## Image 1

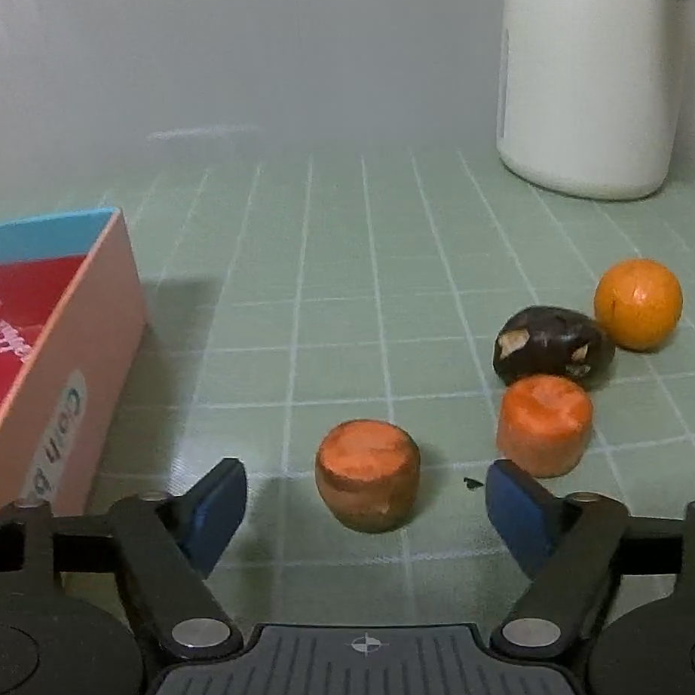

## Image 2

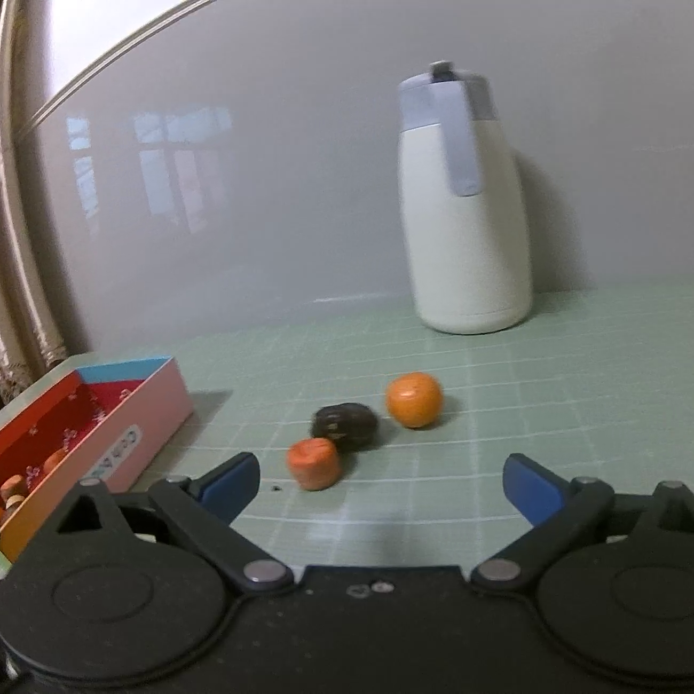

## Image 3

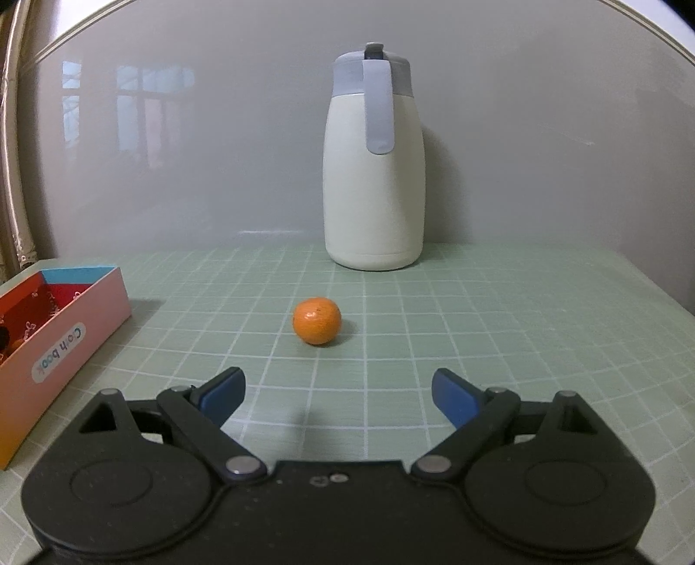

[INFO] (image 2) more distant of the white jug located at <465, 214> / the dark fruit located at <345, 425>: the white jug
